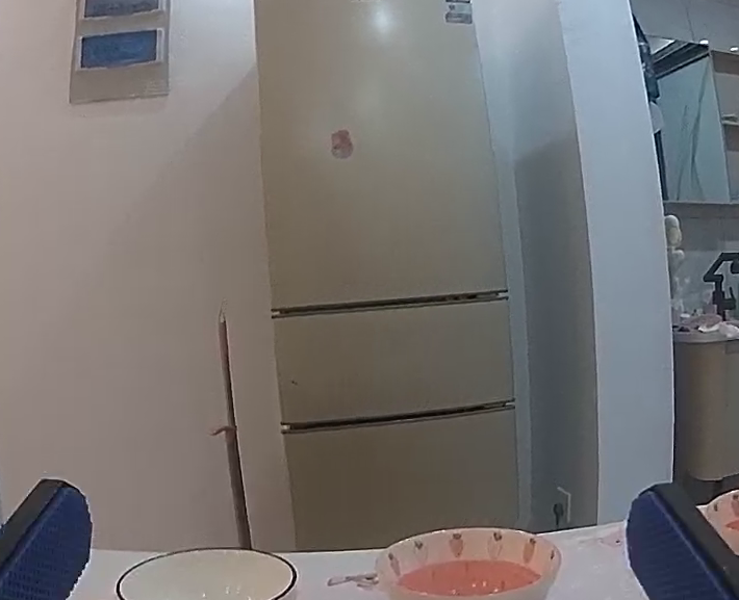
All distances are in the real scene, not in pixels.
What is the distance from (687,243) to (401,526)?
4.651 ft

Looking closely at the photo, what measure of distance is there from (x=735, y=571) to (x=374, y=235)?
1314 millimetres

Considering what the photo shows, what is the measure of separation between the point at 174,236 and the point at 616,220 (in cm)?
122.6

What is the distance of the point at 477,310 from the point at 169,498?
41.47 inches

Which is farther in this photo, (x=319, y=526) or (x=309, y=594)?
(x=319, y=526)

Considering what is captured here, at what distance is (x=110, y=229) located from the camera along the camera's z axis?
1.774 m

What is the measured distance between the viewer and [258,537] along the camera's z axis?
160.8cm

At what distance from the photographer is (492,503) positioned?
1.394 m

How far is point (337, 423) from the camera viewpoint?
1353 mm

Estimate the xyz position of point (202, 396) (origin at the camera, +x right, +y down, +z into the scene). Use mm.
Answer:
(-477, 277, 1773)

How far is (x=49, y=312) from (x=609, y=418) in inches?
62.99

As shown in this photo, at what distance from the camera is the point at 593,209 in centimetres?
153.3

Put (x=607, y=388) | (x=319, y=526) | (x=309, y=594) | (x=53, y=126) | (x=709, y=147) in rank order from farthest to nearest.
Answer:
(x=709, y=147) → (x=53, y=126) → (x=607, y=388) → (x=319, y=526) → (x=309, y=594)

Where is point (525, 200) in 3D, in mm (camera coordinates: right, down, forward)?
(480, -308, 1916)

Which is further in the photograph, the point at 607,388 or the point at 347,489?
the point at 607,388

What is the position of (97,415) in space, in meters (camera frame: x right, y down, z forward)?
(-0.799, 0.340, 1.739)

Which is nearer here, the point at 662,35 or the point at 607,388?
the point at 607,388

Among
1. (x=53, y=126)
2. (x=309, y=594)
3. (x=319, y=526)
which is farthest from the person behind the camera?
(x=53, y=126)

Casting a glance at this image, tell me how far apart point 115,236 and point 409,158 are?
93.0 centimetres

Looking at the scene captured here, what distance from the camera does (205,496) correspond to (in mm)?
1754

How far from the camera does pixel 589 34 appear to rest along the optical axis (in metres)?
1.548

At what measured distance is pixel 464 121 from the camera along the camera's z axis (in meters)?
1.416

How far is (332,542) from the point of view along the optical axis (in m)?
1.343
